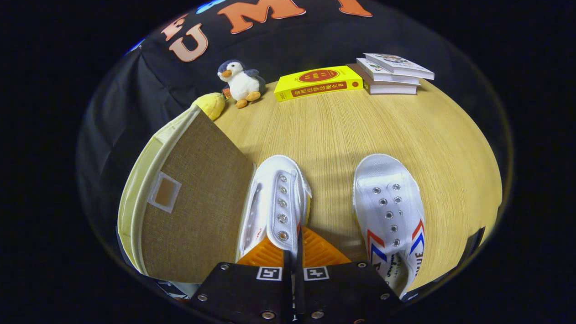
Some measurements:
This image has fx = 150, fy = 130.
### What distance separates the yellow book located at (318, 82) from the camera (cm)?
Approximately 36.8 centimetres.

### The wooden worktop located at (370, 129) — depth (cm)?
It's 25.5 centimetres away.

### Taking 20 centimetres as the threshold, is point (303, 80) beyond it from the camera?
Yes.

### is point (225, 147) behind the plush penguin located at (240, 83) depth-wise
No.

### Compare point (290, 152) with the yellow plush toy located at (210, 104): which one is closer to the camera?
That would be point (290, 152).

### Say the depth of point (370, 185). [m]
Estimated at 0.156 metres.

